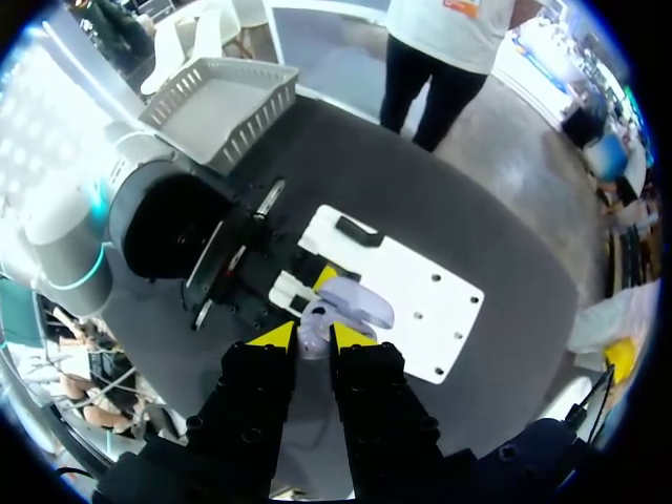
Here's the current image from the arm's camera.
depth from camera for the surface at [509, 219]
29.6cm
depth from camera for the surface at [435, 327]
27.2cm
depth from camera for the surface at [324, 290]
11.7cm
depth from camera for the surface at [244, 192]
33.5cm
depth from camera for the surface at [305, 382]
27.7cm
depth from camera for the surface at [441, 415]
24.4cm
